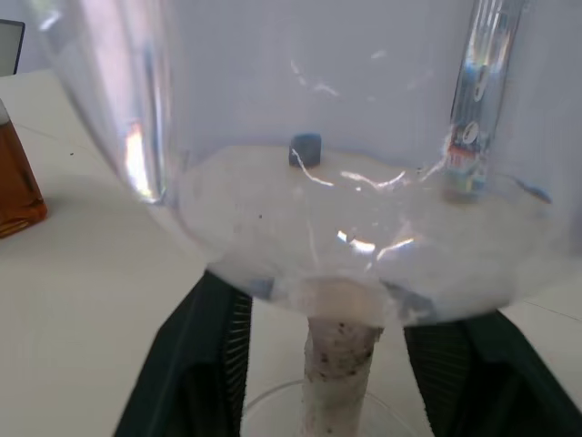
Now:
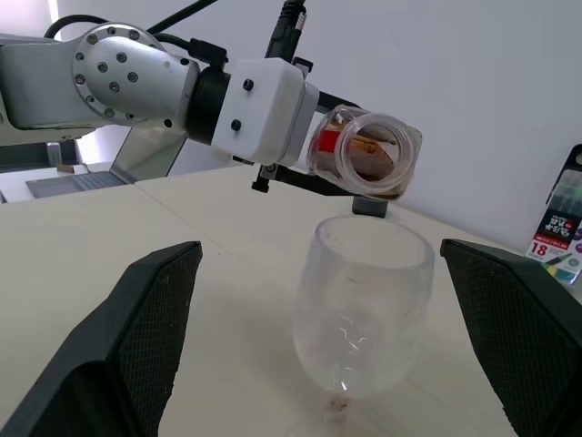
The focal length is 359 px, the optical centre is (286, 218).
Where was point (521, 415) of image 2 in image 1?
on the gripper
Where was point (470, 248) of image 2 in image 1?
on the gripper
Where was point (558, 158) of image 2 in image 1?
out of view
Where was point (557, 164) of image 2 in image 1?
out of view
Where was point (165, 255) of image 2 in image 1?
on the gripper
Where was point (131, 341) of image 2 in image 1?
on the gripper
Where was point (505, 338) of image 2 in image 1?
on the gripper
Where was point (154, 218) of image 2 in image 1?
out of view
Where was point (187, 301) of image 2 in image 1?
on the gripper
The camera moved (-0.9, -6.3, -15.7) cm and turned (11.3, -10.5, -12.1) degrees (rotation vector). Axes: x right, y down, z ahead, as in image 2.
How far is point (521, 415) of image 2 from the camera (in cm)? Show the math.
In image 1: it moves with the camera, so can't triangulate
Depth ~ 6.8 cm
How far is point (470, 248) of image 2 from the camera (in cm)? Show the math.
In image 1: it moves with the camera, so can't triangulate
Depth ~ 9.0 cm
